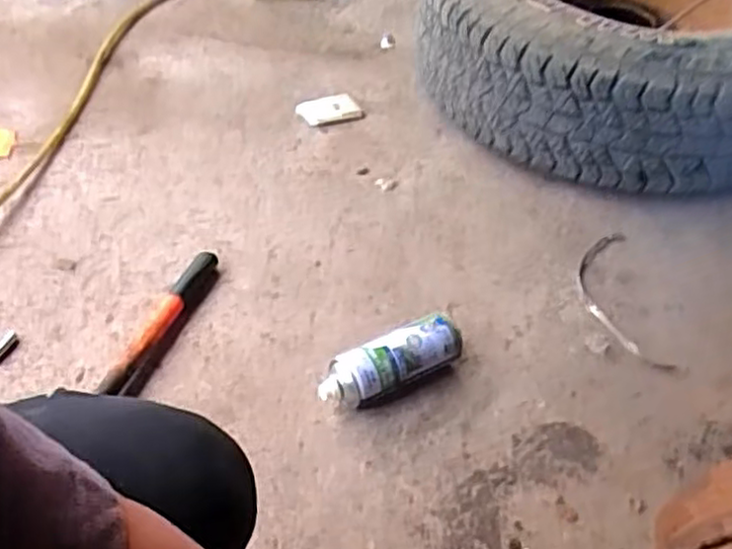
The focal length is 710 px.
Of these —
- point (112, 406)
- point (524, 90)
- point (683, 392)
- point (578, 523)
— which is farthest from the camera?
point (524, 90)

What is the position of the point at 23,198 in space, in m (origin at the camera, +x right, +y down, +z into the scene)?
(-0.512, -0.113, 1.039)

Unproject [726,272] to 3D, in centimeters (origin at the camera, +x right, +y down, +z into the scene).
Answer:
(51.4, -0.2, 105.5)

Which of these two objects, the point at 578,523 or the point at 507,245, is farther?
the point at 507,245

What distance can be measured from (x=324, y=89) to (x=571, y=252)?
53.7 cm

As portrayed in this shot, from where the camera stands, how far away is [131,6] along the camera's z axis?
1483mm

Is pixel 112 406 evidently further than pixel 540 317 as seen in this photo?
No

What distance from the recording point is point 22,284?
2.996 ft

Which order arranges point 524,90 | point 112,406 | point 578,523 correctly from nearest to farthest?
point 112,406
point 578,523
point 524,90

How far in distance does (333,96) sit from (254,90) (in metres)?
0.14

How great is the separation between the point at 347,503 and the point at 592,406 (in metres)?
0.33

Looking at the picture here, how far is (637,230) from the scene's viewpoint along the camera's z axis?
1.10 metres

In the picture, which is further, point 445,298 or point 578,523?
point 445,298

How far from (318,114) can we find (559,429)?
2.229ft

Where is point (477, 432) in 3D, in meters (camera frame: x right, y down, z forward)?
(0.131, 0.188, 0.846)

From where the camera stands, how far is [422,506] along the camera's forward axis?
0.77 m

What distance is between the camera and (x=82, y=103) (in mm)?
1242

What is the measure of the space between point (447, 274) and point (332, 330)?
197mm

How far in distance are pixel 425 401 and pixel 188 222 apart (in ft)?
1.48

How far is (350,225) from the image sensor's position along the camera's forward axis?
1.08 meters

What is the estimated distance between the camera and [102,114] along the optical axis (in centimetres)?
121.9

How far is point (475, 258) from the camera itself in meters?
1.05

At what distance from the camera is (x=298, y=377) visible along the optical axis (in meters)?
0.86
